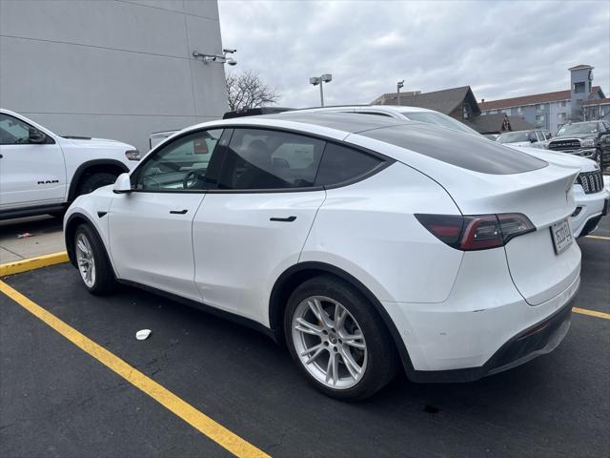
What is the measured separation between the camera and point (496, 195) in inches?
86.8

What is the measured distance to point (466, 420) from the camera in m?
2.49

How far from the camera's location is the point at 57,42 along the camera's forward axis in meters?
11.6

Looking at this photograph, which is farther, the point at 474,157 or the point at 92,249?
the point at 92,249

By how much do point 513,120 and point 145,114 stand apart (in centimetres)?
5459

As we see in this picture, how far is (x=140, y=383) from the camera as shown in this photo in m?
2.99

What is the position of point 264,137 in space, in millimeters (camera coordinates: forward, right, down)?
(3049, -270, -608)

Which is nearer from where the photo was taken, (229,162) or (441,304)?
(441,304)

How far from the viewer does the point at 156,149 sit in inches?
148

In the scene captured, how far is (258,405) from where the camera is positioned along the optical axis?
106 inches

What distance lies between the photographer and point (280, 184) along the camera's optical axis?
2836 mm

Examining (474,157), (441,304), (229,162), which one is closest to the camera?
(441,304)

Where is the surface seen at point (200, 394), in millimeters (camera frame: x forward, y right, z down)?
(2830, -647, 1025)

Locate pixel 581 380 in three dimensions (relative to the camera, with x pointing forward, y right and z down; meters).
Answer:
(2.82, 1.71, 0.93)

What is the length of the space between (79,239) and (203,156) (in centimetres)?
194

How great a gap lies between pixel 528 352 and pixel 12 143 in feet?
23.0

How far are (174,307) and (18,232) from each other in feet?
15.3

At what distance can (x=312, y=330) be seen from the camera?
2693 mm

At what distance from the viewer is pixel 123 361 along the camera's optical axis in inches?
129

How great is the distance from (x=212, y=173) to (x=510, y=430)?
7.94ft

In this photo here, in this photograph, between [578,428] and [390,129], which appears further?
[390,129]

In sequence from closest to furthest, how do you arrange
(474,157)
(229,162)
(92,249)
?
(474,157) < (229,162) < (92,249)

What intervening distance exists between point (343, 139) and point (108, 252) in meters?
2.63
